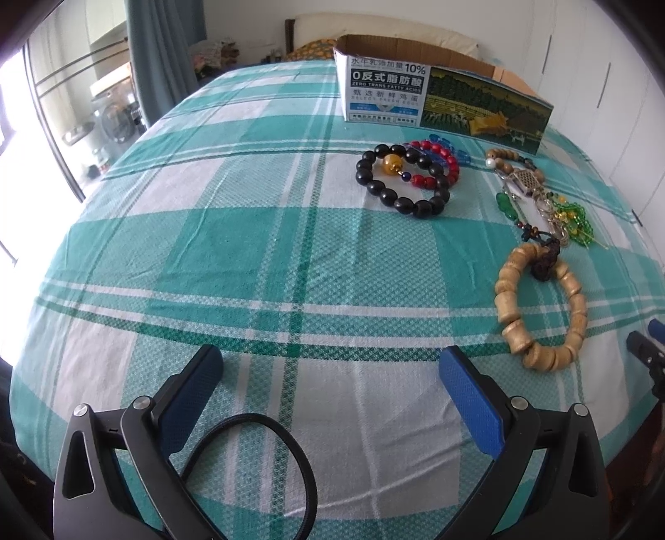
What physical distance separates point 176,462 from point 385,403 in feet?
0.334

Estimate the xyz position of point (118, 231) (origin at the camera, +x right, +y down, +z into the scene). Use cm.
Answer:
(-17.9, -3.7, 16.1)

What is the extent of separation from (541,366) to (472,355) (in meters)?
0.044

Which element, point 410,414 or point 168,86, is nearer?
point 410,414

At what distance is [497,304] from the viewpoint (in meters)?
0.120

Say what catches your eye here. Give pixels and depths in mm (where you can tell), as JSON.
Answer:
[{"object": "checked bedspread", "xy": [249, 233], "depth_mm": 154}, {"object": "red bead bracelet", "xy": [453, 170]}]

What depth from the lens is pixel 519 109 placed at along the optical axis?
0.195 metres

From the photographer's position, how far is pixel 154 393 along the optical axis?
97 millimetres

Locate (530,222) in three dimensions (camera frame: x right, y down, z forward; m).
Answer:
(0.171, -0.045, 0.167)

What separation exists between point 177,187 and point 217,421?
0.190m

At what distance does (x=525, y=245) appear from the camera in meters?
0.135

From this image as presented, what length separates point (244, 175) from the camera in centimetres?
19.1

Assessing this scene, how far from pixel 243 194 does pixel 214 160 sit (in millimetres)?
73

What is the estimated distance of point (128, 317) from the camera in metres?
0.119

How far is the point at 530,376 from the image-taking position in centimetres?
10.0

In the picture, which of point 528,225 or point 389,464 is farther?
point 528,225

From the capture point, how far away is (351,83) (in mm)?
211

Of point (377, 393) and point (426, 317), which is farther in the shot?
point (426, 317)
